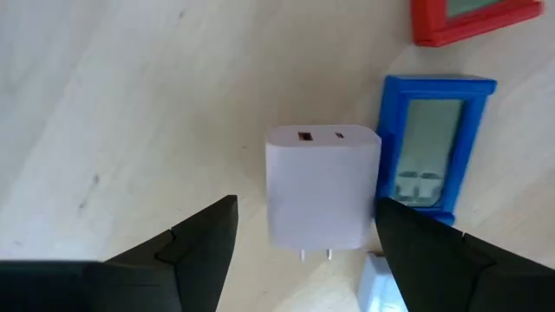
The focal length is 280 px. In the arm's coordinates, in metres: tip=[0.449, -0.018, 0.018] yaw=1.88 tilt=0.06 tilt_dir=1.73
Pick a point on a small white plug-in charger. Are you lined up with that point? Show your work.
Small white plug-in charger: pixel (321, 187)
Where the gripper would land: (306, 208)
Error right in the image ≈ 0.005 m
Error up in the image ≈ 0.011 m
Image right, in the arm's axes = (cos(yaw), sin(yaw)) = (cos(1.88), sin(1.88)) = (-0.304, 0.953)
Image up, in the arm's axes = (-sin(yaw), cos(yaw)) = (-0.953, -0.304)
Move = error right * image right + error up * image up = 0.005 * (-0.304, 0.953) + 0.011 * (-0.953, -0.304) = (-0.012, 0.001) m
New position = tip + move = (0.449, -0.018) + (-0.012, 0.001) = (0.437, -0.017) m
Distance to move = sqrt((-0.012)^2 + 0.001^2) = 0.012 m
Lined up (within 0.02 m)? 0.012 < 0.02, so yes
